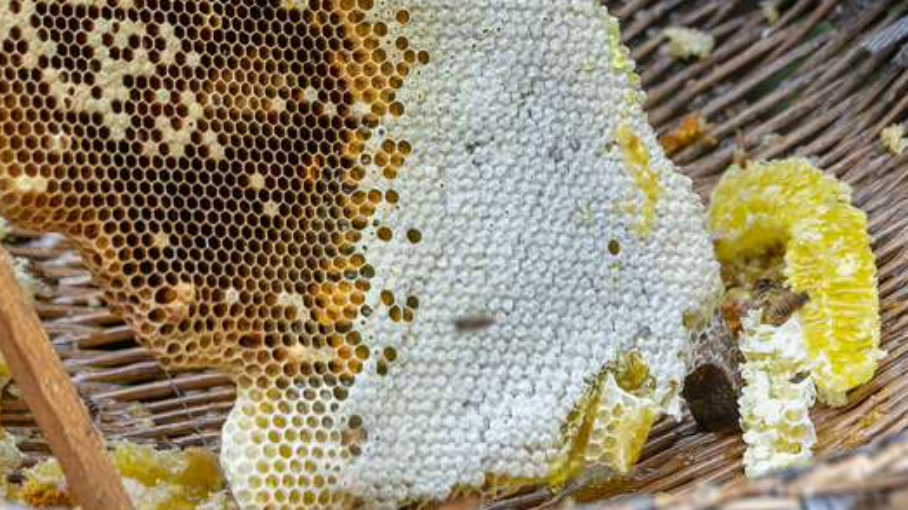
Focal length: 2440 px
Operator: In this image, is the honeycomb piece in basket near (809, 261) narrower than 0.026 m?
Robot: no
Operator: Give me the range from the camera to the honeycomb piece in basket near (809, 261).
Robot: 0.891 m
